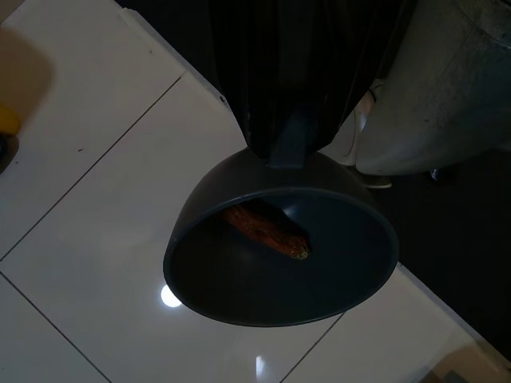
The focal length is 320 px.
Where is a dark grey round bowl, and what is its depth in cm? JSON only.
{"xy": [227, 277], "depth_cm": 18.9}
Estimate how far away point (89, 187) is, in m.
0.597
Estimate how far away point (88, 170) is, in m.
0.596
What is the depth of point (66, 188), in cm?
59.4
